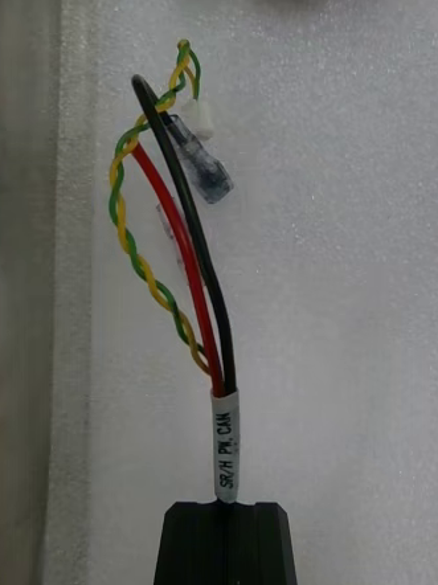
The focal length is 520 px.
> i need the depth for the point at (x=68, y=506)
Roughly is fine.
Around 15 centimeters.
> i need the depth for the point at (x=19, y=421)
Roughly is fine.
Around 13 centimeters.
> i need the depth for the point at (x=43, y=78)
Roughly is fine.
Around 12 centimeters.
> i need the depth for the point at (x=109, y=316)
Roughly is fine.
Around 14 centimeters.
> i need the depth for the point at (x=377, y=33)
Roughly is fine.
Around 11 centimeters.
